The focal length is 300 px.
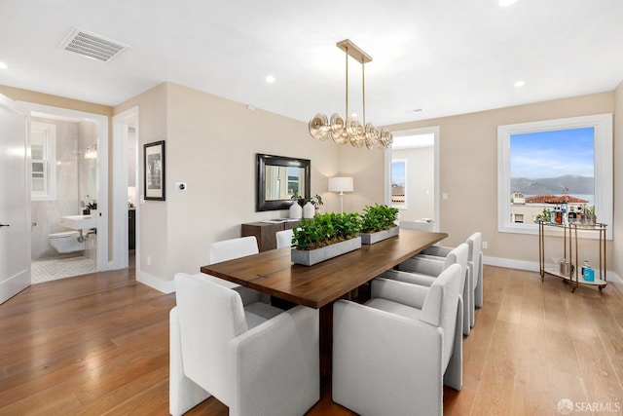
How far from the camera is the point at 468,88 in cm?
376

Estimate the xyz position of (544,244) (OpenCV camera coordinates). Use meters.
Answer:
(3.45, 0.53, 4.41)

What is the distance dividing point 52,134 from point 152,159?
3390 millimetres

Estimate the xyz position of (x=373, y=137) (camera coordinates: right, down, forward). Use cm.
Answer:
(68, -77, 327)

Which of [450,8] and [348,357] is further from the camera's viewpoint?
[450,8]

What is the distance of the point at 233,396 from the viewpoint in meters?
1.30

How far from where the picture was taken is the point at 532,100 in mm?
4301

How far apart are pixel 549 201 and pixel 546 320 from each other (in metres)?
2.45

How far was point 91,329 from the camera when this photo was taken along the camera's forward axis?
104 inches

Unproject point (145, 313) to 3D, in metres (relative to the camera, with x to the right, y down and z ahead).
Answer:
(-1.68, 1.06, 3.01)

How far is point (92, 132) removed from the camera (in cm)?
561

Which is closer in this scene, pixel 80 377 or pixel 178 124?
pixel 80 377

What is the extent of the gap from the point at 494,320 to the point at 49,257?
22.7 ft

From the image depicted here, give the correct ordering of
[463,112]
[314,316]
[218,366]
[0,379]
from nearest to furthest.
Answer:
[218,366]
[314,316]
[0,379]
[463,112]

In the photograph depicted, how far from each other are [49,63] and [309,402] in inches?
153

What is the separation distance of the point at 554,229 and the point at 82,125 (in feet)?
27.2

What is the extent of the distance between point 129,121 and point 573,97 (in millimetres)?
6376

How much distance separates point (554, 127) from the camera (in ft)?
14.1

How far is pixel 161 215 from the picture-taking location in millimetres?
3662

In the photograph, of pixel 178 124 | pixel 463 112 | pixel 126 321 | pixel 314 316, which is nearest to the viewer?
pixel 314 316

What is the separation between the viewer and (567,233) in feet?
14.1

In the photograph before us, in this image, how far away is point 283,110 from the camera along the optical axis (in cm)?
483

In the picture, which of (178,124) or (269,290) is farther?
(178,124)
